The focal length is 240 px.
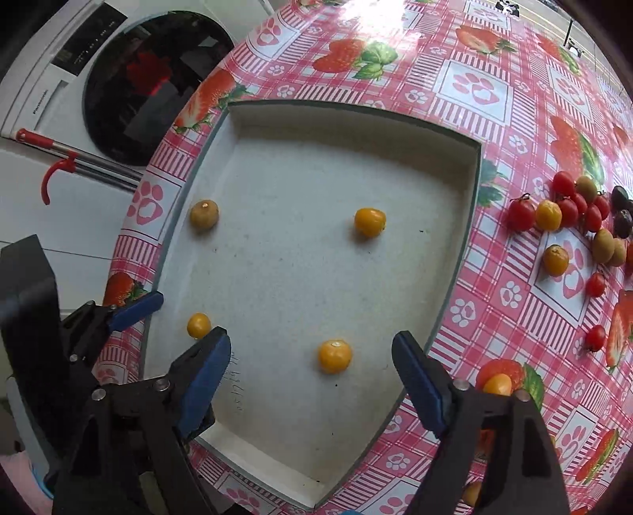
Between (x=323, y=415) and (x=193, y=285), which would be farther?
(x=193, y=285)

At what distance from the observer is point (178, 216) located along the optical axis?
0.189 m

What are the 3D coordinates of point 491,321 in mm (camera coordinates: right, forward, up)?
(125, 131, -36)

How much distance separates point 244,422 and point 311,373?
0.285 feet

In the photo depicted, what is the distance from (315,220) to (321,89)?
0.143m

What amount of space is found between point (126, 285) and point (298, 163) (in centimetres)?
22.6

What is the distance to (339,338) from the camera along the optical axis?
163 mm

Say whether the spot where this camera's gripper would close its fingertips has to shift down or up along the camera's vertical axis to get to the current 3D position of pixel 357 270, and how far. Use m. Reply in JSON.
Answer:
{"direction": "up", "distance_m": 0.036}

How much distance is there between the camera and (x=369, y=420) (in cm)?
14.9

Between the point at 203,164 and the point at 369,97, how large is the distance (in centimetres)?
16.2

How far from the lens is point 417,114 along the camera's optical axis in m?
0.159

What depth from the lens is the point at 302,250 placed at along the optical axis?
17.7 centimetres

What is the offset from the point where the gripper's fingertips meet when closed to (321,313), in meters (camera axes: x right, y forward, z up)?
(0.007, 0.039, 0.006)

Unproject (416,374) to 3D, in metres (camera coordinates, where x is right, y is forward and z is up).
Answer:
(0.042, 0.085, -0.042)

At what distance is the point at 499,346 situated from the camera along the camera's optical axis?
12.7 centimetres

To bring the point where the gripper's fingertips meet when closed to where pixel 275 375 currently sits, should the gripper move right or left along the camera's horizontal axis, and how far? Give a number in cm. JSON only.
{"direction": "left", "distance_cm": 2.8}

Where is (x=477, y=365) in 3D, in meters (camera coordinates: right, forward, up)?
(0.117, 0.131, -0.067)

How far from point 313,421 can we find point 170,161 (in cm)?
27.4

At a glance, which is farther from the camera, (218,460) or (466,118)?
(218,460)

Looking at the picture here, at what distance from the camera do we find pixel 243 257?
0.636ft

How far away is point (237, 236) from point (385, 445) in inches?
8.24

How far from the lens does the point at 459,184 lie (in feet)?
0.471

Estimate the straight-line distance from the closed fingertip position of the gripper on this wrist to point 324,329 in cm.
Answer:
3.9

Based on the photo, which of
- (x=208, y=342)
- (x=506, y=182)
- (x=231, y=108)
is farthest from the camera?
(x=231, y=108)

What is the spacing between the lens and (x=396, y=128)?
141 millimetres

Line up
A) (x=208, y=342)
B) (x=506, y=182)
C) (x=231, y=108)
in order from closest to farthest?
(x=208, y=342) < (x=506, y=182) < (x=231, y=108)

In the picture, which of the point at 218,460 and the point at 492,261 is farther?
the point at 218,460
